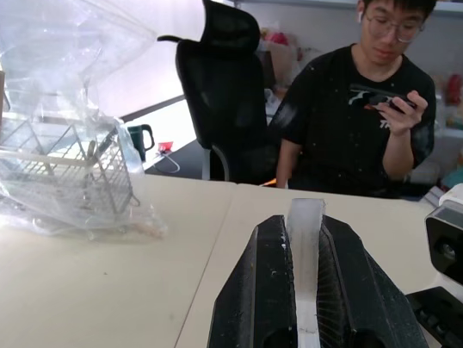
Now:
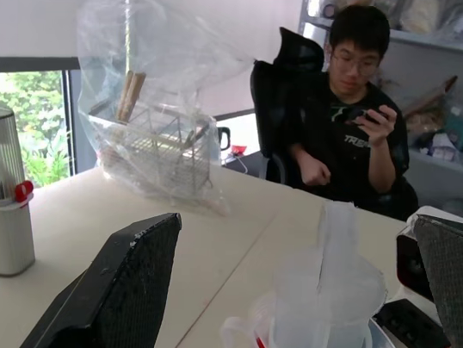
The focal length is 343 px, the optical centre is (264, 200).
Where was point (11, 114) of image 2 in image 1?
out of view
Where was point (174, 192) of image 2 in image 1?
[89, 223]
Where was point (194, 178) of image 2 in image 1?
[113, 199]
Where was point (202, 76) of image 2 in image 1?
[91, 64]
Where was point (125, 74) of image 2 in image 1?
out of view
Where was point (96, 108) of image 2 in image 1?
out of view
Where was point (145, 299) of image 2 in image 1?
on the gripper
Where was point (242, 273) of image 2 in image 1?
[200, 312]
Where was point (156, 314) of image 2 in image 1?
on the gripper
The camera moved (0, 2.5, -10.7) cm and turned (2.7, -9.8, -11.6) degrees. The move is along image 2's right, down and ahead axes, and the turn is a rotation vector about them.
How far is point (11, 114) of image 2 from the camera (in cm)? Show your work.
Match in image 1: out of view, so can't triangulate
Depth ≈ 34.6 cm
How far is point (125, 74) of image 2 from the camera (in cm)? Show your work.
Match in image 1: out of view, so can't triangulate
Depth ≈ 50.1 cm
